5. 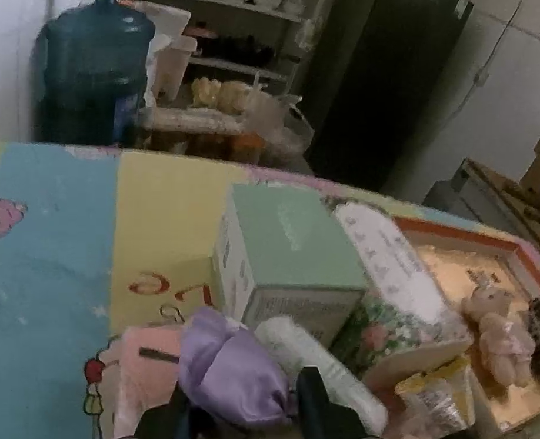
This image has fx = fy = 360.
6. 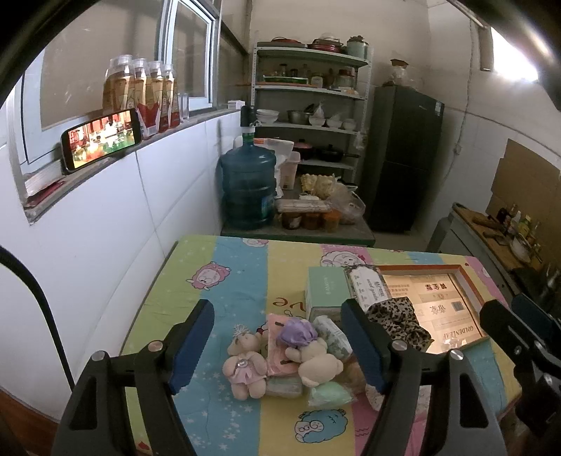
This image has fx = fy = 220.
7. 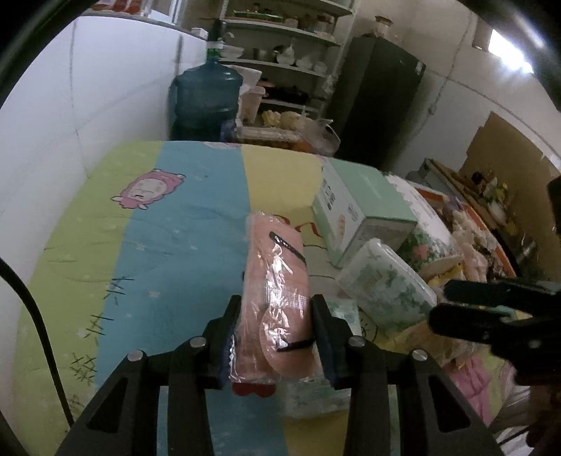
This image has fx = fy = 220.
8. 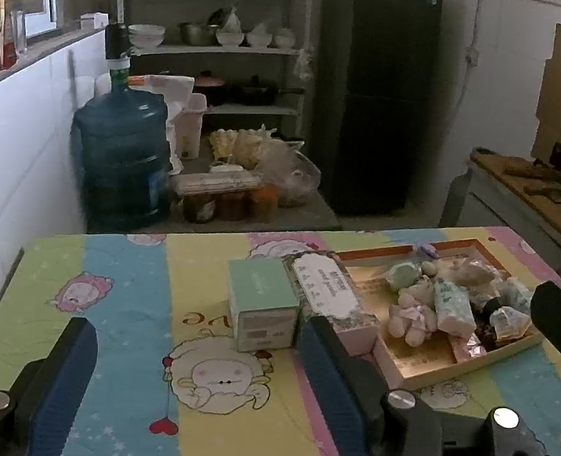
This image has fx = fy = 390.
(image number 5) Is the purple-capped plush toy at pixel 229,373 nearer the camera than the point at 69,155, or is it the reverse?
purple-capped plush toy at pixel 229,373
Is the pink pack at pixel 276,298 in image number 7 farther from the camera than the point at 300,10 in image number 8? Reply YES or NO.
NO
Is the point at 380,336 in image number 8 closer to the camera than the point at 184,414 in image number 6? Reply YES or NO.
NO
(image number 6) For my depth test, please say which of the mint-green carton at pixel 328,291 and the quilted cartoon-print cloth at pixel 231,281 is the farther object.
quilted cartoon-print cloth
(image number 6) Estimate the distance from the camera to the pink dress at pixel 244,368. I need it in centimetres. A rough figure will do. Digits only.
25
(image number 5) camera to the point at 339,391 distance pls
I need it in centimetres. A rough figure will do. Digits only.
14
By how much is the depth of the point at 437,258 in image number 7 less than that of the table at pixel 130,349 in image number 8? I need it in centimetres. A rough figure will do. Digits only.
24
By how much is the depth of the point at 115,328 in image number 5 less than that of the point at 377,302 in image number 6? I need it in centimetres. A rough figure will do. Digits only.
10
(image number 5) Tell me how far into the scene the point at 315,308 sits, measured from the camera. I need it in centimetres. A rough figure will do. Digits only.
18
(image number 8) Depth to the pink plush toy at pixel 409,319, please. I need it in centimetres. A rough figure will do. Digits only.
44
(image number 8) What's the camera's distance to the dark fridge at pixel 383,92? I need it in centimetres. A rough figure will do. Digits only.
196
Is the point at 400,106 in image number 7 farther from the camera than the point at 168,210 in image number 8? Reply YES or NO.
YES
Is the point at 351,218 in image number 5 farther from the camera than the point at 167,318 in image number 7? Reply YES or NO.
YES
